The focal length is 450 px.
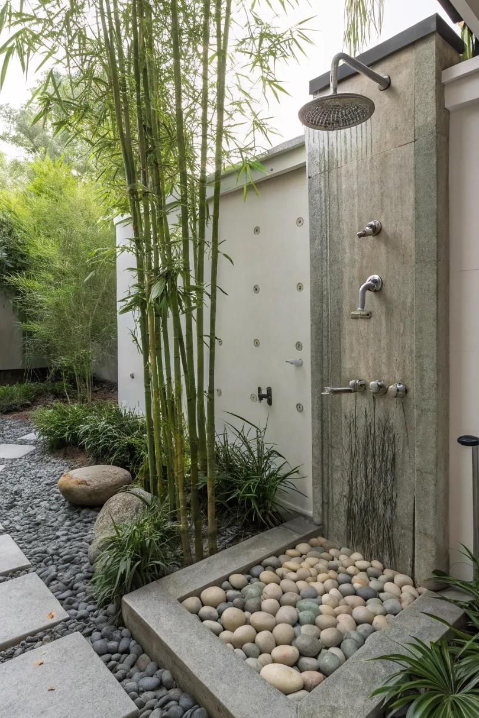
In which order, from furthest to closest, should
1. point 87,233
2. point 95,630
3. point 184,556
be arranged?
point 87,233
point 184,556
point 95,630

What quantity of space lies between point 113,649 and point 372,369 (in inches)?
58.3

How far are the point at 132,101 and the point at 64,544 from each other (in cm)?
224

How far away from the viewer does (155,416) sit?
2.16m

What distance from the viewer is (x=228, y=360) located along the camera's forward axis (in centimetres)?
302

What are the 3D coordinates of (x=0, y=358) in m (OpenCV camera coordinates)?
(-3.48, -0.03, 6.55)

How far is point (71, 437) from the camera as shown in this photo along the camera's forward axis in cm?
378

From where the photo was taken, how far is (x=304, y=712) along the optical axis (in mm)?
1232

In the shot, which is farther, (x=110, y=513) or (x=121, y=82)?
(x=110, y=513)

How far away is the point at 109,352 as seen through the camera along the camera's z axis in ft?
19.4

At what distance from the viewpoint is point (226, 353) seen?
9.92ft

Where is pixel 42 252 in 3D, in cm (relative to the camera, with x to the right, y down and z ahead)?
(-223, -122, 500)

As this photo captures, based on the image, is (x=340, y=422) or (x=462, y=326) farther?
(x=340, y=422)

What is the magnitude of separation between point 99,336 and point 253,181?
134 inches

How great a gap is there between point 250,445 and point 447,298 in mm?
1507

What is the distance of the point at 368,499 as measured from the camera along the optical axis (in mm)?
2105

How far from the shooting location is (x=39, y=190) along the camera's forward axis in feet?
18.1

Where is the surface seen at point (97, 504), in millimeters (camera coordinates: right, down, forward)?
(-864, 874, 2779)

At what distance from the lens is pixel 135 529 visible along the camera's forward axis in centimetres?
191

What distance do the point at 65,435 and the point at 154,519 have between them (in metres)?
2.00

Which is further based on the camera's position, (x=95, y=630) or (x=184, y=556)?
(x=184, y=556)

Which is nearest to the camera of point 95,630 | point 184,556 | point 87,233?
point 95,630

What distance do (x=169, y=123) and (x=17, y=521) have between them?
232 cm
